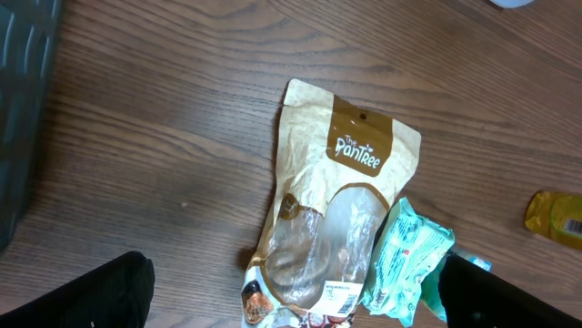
Input: how far is the teal packet at x=415, y=241 in front of gripper along the direction its pointing
Round it.
Output: 16 centimetres
Input: Along the line the hand is pointing, how far ahead of the fingertips does the brown pouch at x=348, y=149 lie? Round it.
Output: 17 centimetres
Input: whats the distance to the white printed label at x=336, y=303 from the gripper fingers
Round it.
Output: 21 centimetres
Input: Left or right: which way must the jaws travel to line up with the teal packet at x=415, y=241?
Output: right
